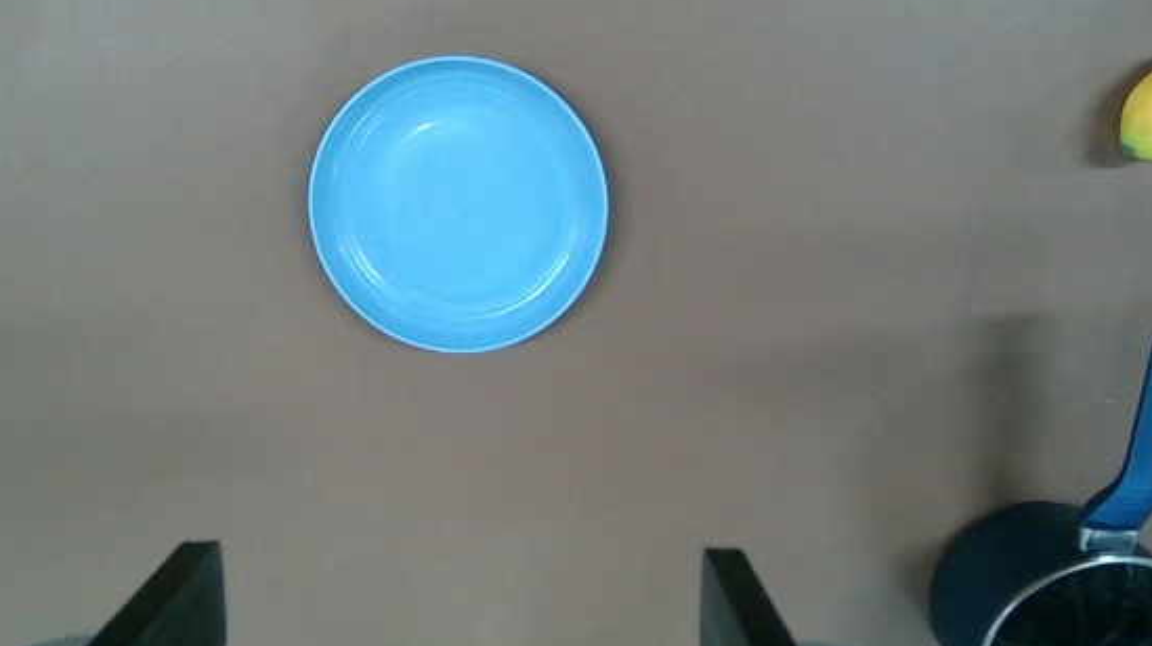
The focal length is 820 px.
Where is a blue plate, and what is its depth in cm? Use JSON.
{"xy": [460, 183], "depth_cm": 55.4}
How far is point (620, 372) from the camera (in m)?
0.59
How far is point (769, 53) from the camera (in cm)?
53.4
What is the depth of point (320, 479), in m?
0.61
